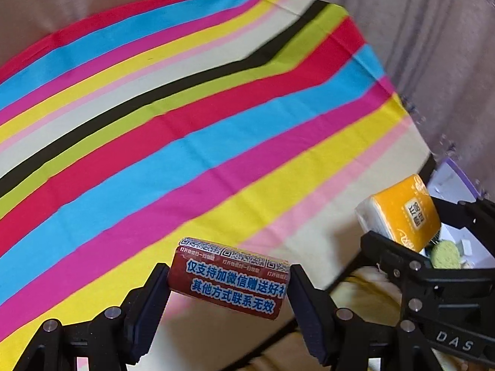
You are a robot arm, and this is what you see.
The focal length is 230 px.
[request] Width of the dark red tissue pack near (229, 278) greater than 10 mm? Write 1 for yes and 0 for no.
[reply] 1
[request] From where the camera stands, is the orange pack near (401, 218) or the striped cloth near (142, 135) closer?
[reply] the orange pack
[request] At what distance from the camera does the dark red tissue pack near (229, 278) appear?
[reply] 0.105 m
